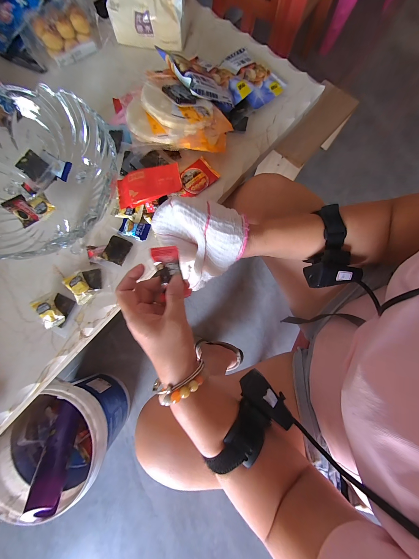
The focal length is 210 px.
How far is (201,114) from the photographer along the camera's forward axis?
0.308 meters

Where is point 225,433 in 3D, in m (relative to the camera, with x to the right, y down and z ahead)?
(0.017, 0.164, 0.225)

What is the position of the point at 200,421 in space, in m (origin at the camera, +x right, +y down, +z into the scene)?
(-0.009, 0.144, 0.215)

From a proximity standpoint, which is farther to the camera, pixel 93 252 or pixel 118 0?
pixel 118 0

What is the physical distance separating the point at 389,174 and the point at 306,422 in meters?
1.101

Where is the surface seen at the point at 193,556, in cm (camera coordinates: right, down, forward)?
(-4.9, 82.7, 63.0)

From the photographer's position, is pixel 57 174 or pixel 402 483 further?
pixel 57 174

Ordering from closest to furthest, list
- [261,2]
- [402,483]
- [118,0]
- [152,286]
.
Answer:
1. [402,483]
2. [152,286]
3. [118,0]
4. [261,2]

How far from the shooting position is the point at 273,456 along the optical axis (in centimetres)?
23.1

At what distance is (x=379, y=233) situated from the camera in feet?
0.885

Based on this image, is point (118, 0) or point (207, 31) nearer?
point (118, 0)

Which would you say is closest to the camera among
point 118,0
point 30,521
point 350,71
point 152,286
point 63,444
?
point 152,286

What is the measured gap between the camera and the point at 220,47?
1.382 ft

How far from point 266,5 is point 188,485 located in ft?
3.886

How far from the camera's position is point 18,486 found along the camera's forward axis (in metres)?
0.488

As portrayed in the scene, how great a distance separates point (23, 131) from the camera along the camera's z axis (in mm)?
309

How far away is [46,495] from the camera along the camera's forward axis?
1.425 ft

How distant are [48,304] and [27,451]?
0.539m

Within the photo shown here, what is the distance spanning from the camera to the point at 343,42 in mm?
1011

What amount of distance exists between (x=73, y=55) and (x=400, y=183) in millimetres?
1191

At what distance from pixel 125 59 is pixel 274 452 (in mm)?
698

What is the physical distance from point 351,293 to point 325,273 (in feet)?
0.363

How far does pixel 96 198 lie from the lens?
1.032 feet
